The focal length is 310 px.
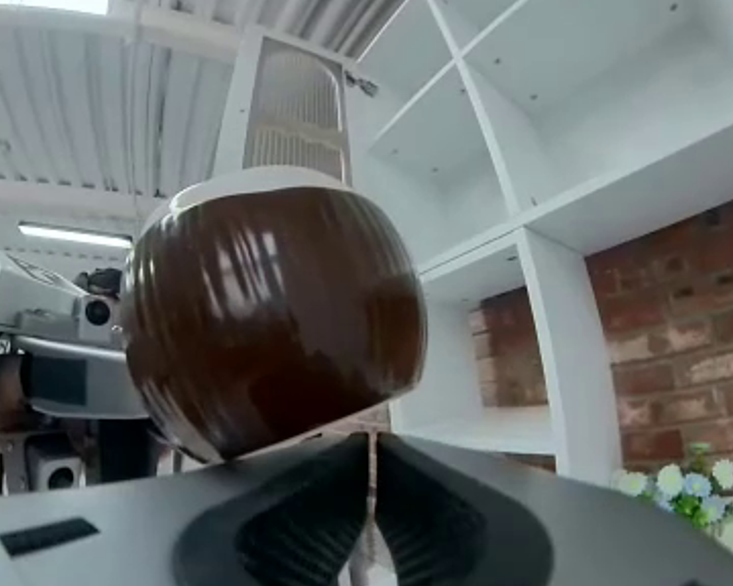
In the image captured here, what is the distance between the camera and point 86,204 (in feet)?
8.039

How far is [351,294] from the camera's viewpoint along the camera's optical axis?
0.087m

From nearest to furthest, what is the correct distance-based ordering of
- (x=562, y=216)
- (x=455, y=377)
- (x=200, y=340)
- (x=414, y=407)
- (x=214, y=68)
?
(x=200, y=340)
(x=562, y=216)
(x=414, y=407)
(x=455, y=377)
(x=214, y=68)

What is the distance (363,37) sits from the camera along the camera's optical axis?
118.9 cm

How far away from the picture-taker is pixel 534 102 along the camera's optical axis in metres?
0.509

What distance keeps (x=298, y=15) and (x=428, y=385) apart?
152.0 centimetres

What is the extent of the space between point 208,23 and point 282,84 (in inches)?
53.56

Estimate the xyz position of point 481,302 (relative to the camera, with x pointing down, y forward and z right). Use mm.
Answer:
(23, 725, 282)

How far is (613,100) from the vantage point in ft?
1.354

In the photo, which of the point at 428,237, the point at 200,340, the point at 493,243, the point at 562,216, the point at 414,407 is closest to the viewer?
the point at 200,340

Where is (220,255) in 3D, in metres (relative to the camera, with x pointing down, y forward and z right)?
(-0.010, 0.078, -0.039)

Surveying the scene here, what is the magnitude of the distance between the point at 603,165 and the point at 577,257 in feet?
0.626

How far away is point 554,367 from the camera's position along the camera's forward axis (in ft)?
0.953

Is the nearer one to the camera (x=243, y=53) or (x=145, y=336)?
(x=145, y=336)

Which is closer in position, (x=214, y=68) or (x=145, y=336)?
(x=145, y=336)

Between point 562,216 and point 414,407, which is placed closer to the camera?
point 562,216

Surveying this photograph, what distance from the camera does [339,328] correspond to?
0.084 m

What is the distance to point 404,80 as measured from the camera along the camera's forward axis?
771mm

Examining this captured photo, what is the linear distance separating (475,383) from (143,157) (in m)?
3.074

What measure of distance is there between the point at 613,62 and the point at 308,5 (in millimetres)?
1250

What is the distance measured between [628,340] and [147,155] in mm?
3256

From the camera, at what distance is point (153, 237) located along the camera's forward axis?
0.083 meters

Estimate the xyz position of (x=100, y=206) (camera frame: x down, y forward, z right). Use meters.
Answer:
(-0.876, 2.543, -2.764)
